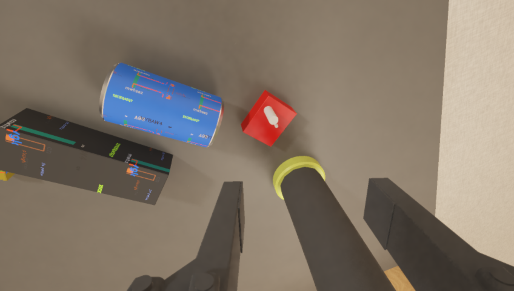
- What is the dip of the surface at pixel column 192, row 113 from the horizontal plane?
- about 29 deg
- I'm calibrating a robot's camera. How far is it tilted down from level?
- about 56 deg
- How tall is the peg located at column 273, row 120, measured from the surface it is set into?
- about 1.2 inches
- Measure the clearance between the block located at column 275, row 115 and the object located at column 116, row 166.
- about 4.4 inches
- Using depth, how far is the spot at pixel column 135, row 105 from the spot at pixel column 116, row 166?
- about 3.8 inches
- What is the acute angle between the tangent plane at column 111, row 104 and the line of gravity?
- about 88 deg
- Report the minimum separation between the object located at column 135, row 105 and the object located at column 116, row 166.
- about 1.7 inches
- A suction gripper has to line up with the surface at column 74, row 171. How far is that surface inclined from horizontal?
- about 0 deg
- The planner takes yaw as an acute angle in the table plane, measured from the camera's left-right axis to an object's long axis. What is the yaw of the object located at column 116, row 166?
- about 29 deg
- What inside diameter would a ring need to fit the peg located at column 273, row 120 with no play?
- about 0.5 inches
